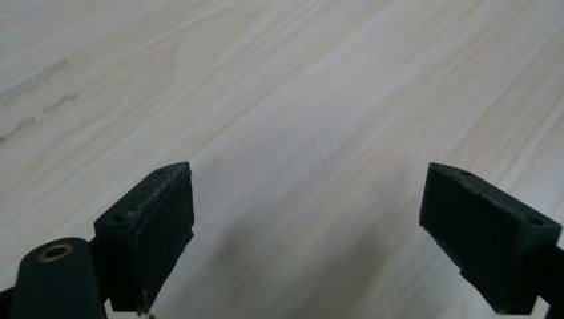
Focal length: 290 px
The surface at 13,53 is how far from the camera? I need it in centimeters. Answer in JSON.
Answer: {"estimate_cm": 17.1}
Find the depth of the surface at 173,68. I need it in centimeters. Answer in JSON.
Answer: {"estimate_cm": 16.1}
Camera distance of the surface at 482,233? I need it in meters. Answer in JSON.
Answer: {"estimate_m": 0.074}
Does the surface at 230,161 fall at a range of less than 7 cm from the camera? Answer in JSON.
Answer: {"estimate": false}
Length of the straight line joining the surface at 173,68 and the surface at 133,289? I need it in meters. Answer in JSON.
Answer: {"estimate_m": 0.128}
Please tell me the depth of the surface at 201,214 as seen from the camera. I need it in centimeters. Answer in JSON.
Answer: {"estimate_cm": 12.7}
